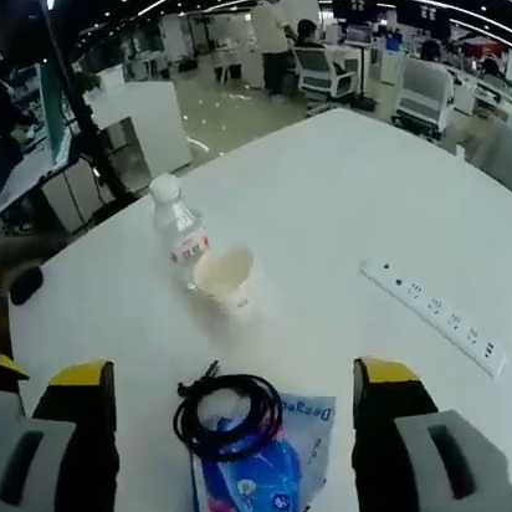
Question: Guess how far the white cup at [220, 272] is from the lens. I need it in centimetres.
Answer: 29.8 centimetres

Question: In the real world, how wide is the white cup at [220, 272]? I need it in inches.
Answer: 2.5 inches

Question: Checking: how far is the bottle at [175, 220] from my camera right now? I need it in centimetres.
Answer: 29.4 centimetres

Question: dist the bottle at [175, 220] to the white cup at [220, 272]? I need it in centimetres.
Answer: 7.9 centimetres

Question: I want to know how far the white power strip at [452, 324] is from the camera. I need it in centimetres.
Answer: 27.0 centimetres

